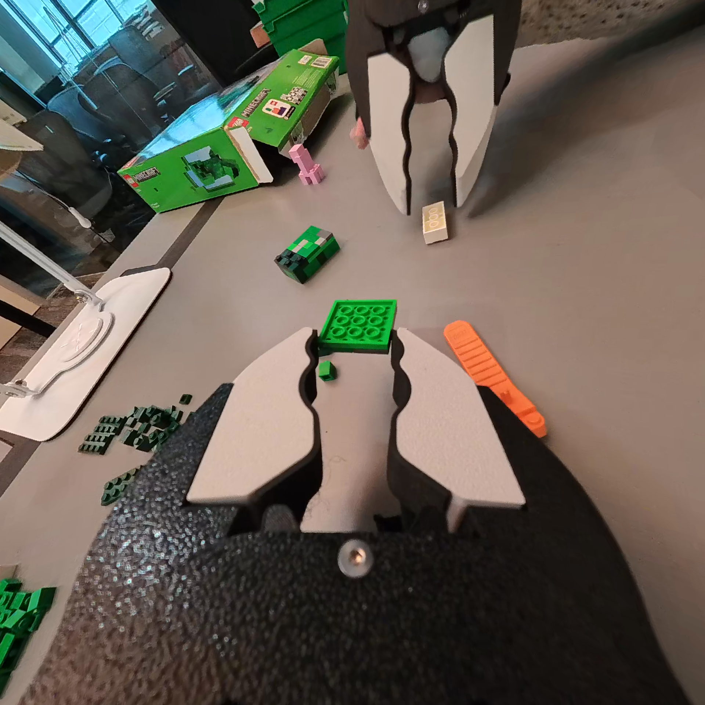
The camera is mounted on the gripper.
Please estimate how far pixel [369, 305] lies from pixel [25, 260]. (in cm) Just the number.
424.1

Please estimate how far pixel [165, 427] lies from pixel [232, 250]. (in cm) Just the number.
21.1

Please estimate how far pixel [626, 100] lies from pixel [171, 262]. (in cm) Just the number.
48.5

Judging by depth only, is pixel [369, 305] nearer to the viewer than pixel [165, 427]?
Yes.

Find the depth of pixel [633, 233]. (in cm) Just the number.
16.3

